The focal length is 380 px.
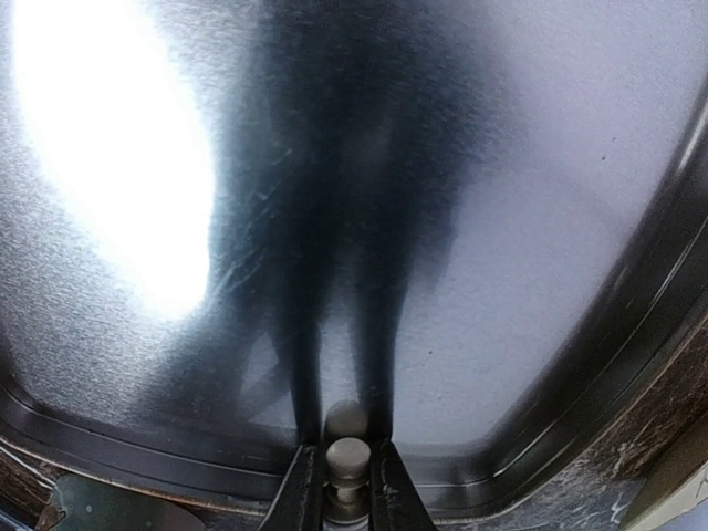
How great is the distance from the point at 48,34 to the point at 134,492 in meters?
0.149

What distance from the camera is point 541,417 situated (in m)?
0.091

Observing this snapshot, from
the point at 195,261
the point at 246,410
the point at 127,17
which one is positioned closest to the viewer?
the point at 127,17

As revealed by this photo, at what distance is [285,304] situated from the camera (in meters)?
0.066

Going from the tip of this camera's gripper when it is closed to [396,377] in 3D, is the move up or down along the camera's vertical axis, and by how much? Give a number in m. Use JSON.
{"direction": "up", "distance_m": 0.028}

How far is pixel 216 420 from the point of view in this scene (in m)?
0.086

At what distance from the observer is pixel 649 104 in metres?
0.046

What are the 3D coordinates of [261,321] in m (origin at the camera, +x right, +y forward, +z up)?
(-0.015, 0.068, -0.010)

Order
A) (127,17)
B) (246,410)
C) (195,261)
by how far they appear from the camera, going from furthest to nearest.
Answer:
1. (246,410)
2. (195,261)
3. (127,17)

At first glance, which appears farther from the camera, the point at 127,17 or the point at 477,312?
the point at 477,312

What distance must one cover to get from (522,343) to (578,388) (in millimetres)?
29

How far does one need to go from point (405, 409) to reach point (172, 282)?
0.197 feet

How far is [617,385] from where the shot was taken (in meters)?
0.073

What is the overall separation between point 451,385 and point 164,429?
2.96 inches

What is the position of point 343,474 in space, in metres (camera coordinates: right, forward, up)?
(0.000, 0.077, -0.047)

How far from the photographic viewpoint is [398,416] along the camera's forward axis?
0.287 ft

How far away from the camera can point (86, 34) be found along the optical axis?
3.9cm

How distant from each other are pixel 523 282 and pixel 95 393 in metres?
0.104

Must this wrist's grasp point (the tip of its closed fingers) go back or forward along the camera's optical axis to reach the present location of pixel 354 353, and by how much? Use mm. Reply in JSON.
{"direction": "back", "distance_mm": 20}

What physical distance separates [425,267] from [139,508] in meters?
0.137

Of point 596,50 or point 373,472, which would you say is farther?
point 373,472

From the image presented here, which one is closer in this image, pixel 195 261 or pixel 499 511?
pixel 195 261

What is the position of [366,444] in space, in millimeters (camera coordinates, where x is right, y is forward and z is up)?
(6, 92, -47)

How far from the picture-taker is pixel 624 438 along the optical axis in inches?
4.40

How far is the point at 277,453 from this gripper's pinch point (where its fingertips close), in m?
0.019

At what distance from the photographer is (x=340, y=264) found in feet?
0.205

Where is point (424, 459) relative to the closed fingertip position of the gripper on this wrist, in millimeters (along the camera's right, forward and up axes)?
(23, 7, -5)
